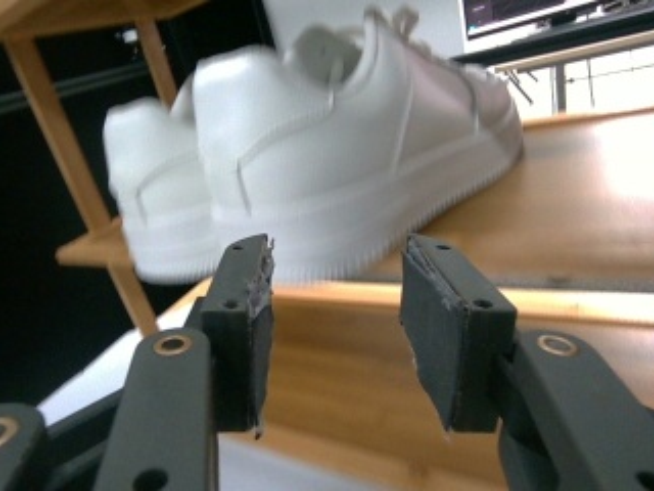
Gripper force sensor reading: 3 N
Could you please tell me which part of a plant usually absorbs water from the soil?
The roots usually absorb water from the soil.

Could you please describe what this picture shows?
A dark gripper with two jaws is open in front of a pair of white sneakers resting on a wooden rack, with a lit screen in the background.

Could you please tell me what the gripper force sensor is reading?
The gripper force sensor is reading 3 N.

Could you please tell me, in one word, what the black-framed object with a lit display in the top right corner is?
Screen

farther from camera: the point at (160, 74) than the sneakers near (328, 144)?
yes

Can you measure the point at (225, 322) to the sneakers near (328, 144) in inches?
5.8 in

